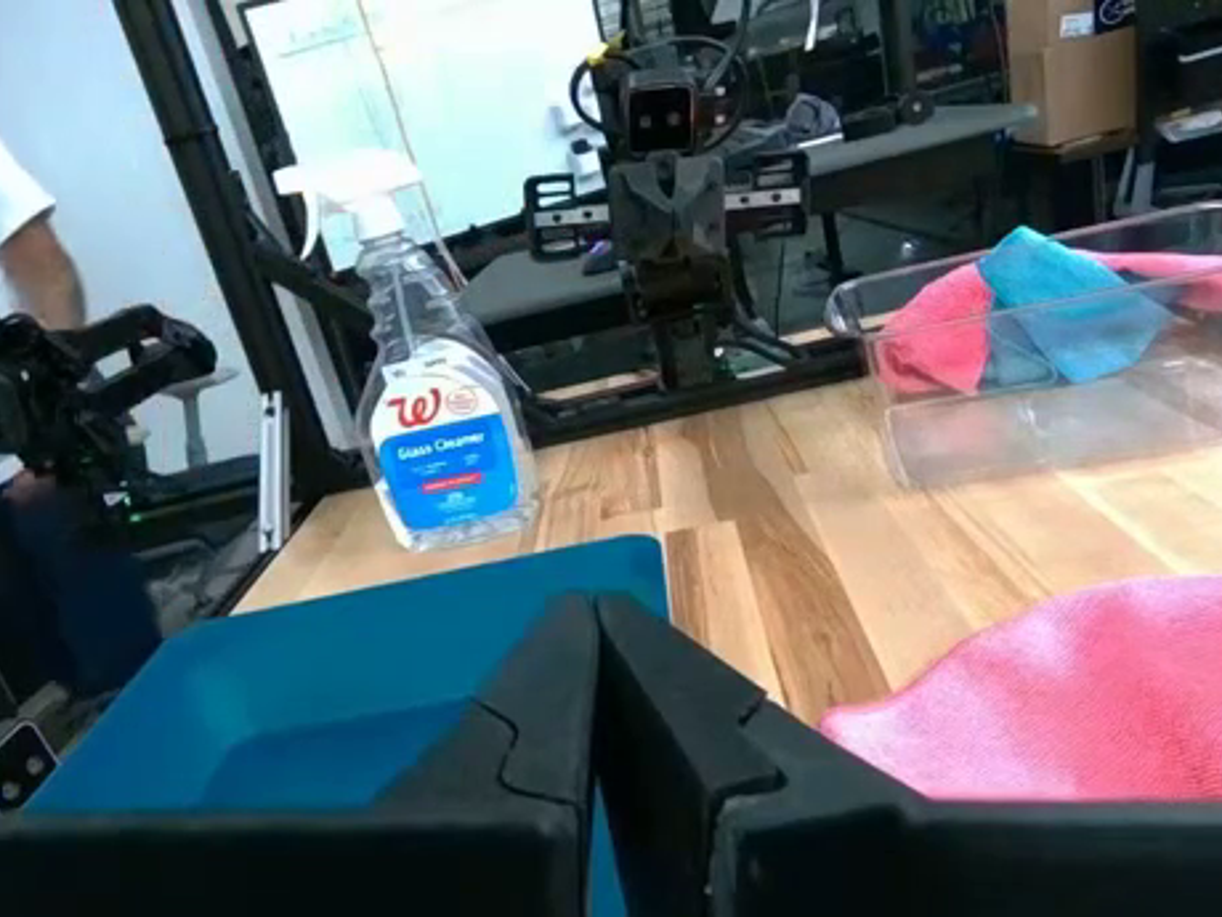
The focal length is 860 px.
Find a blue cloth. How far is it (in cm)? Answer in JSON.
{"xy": [1095, 333], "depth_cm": 44.1}
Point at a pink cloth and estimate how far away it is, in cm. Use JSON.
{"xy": [1148, 692], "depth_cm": 28.7}
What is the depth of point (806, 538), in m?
0.502
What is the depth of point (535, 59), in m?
3.183
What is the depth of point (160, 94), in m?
0.699
